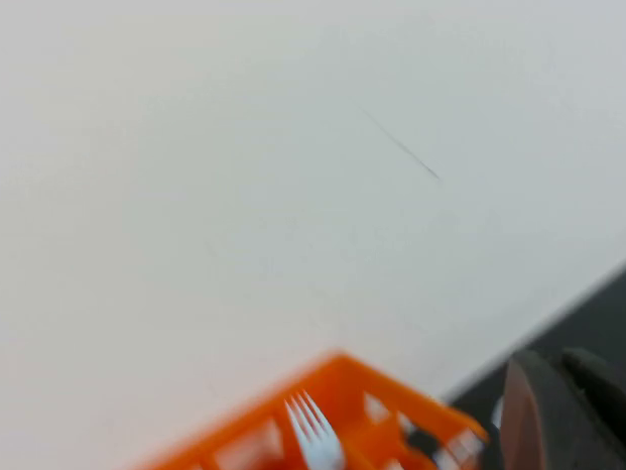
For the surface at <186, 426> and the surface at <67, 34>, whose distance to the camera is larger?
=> surface at <186, 426>
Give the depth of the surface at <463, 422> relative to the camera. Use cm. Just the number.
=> 41.8
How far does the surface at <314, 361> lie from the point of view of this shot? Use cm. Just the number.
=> 50.8
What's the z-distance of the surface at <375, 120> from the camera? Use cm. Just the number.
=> 46.3
